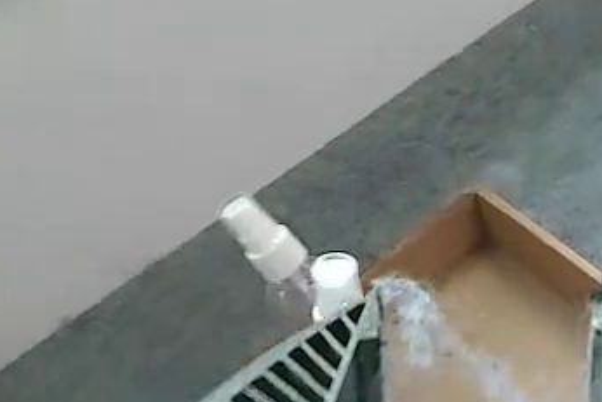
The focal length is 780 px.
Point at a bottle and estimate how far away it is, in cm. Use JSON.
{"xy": [277, 253], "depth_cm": 35.3}
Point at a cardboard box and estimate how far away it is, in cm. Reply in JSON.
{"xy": [514, 288], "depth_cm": 44.8}
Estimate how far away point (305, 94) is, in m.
0.557
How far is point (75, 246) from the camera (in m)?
0.516
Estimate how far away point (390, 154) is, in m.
0.559
